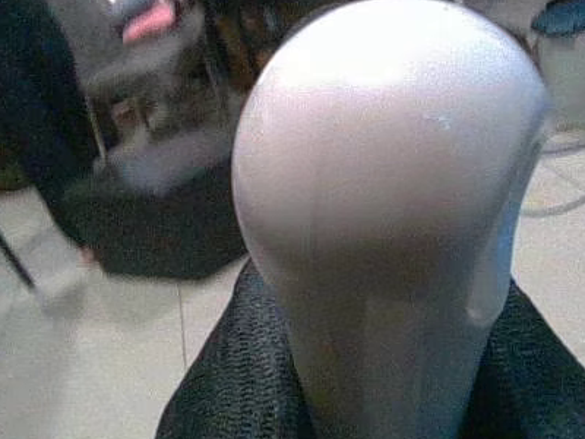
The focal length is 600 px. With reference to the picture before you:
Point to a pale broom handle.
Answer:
(386, 182)

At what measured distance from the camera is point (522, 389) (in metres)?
0.059

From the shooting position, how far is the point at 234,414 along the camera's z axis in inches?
2.41

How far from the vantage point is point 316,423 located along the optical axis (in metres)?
0.062

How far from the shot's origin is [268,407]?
0.197ft

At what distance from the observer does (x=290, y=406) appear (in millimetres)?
60

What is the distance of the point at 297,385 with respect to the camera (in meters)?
0.061

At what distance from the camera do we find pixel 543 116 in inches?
2.77
